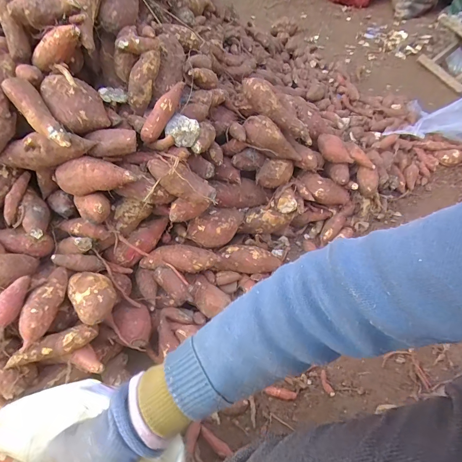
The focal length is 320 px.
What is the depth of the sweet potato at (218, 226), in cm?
70.9
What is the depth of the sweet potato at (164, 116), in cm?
56.0
